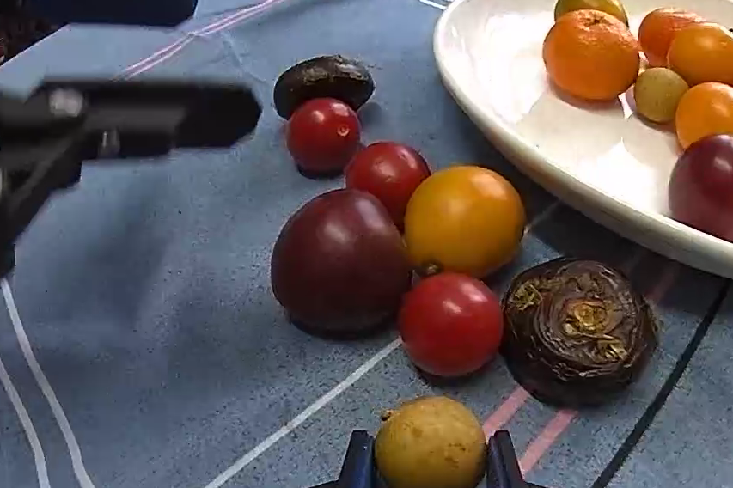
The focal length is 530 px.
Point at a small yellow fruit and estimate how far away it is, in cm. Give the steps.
Pixel: (430, 443)
Opposite edges: (385, 482), (477, 421)
Size in the image = √((477 − 385)² + (482 − 421)²) = 110 px
Actual size ≈ 2.5 cm
Depth = focal length × actual size / size in the image = 530 × 2.5 / 110 = 12.0 cm
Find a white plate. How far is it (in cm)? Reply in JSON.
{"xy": [598, 156], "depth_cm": 20.0}
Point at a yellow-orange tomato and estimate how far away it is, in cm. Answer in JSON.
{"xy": [712, 106], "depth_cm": 17.6}
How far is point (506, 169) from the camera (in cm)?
20.5
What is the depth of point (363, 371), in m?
0.15
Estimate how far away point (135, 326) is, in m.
0.16
